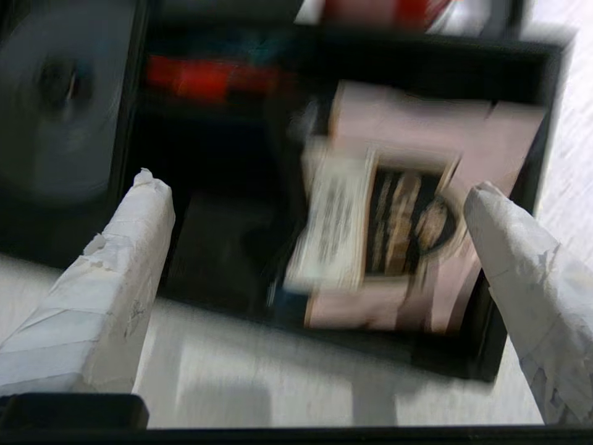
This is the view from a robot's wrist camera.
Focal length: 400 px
The surface at (291, 391) — depth? No need to be exact.
=> ~21 centimeters
closer to camera: the surface at (37, 41) or the surface at (579, 115)?
=> The surface at (579, 115)
Give the depth of the surface at (236, 207) relative to the camera. No need to be exact.
=> ~24 centimeters
From the surface at (37, 41), how far is the surface at (0, 329)? No need to be exact.
=> ~19 centimeters
Length of the straight line joining the surface at (236, 207) and the surface at (579, 115)? No need to be exact.
=> ~20 centimeters
Depth-wise, which is further back, the surface at (391, 101) or the surface at (0, 329)?
=> The surface at (0, 329)
